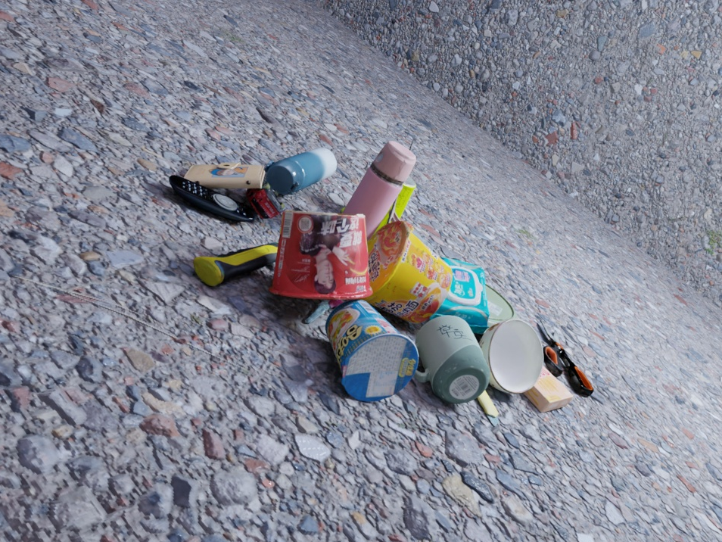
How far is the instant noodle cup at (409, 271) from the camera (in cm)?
105.8
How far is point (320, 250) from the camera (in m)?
0.862
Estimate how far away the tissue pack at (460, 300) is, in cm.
111.2
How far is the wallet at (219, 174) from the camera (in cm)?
107.8
